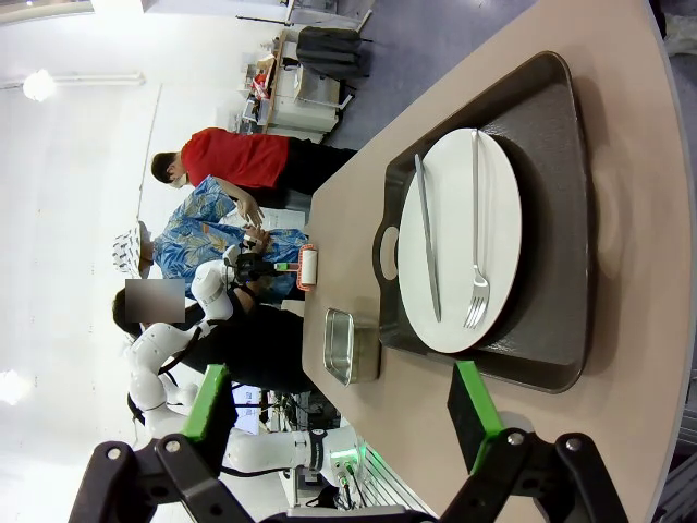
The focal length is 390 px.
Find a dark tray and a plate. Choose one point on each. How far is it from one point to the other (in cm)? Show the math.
Dark tray: at (534, 348), depth ≈ 32.7 cm
Plate: at (449, 158), depth ≈ 45.7 cm
Difference across the image ≈ 21.1 cm
Depth difference = 45.7 - 32.7 = 13.0 cm
Distance = sqrt(difference across the image^2 + depth difference^2) = sqrt(21.1^2 + 13.0^2) = 24.8 cm
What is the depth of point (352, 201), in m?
0.887
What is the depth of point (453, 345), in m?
0.418
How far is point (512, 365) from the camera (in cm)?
34.3
